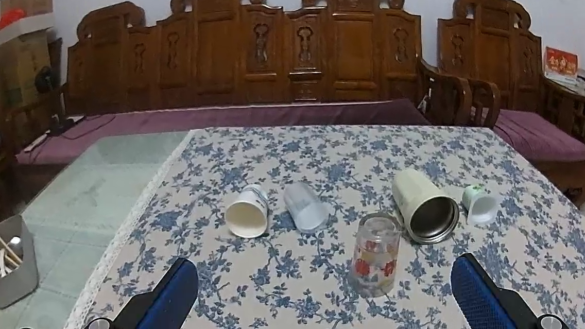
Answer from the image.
**How far is the white paper cup at (247, 215) located from the frosted plastic cup at (304, 206)?**
It comes to 9.7 centimeters.

**Is the frosted plastic cup at (304, 206)'s width under 4 centimeters? Yes or no?**
no

**Range to the frosted plastic cup at (304, 206)?**
Somewhere near 53.0 centimeters.

**What would the frosted plastic cup at (304, 206) measure tip to tip?**
Maybe 9.4 centimeters.

